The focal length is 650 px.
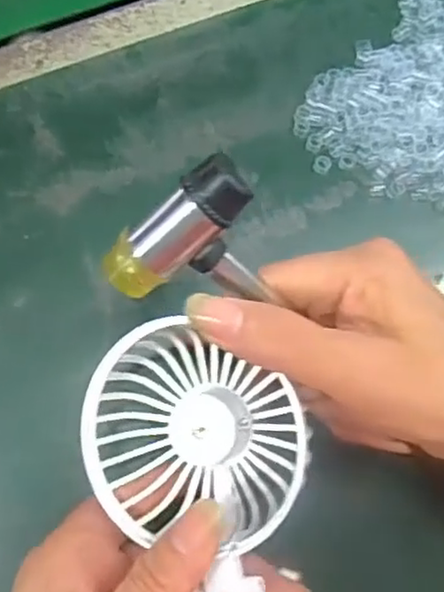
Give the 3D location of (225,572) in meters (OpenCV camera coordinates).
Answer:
(0.001, 0.101, 0.241)

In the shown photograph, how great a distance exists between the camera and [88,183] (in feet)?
1.156

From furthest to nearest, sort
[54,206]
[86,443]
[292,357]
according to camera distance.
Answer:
1. [54,206]
2. [86,443]
3. [292,357]

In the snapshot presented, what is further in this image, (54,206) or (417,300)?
(54,206)

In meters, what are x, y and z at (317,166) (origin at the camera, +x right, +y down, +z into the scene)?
(0.054, -0.074, 0.371)

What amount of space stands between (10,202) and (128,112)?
3.34 inches

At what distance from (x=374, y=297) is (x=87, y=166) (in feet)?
0.629

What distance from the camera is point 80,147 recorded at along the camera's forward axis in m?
0.359

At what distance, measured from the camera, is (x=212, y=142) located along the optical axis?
1.206ft

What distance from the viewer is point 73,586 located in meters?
0.234

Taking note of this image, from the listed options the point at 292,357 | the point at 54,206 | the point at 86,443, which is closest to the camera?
the point at 292,357

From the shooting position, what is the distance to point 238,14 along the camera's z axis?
38.6cm

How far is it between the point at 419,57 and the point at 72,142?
20.7 centimetres

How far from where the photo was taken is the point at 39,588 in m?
0.228

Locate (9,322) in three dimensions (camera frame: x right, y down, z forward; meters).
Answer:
(-0.113, 0.014, 0.337)

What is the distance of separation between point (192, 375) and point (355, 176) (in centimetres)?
16.4

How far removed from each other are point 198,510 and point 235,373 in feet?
0.192

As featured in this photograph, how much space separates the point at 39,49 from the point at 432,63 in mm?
230

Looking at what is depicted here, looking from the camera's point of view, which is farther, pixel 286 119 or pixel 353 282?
pixel 286 119

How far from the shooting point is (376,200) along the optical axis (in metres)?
0.369

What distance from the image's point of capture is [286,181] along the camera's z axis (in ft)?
1.207

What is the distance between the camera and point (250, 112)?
0.375m

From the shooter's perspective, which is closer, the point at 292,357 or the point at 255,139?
the point at 292,357
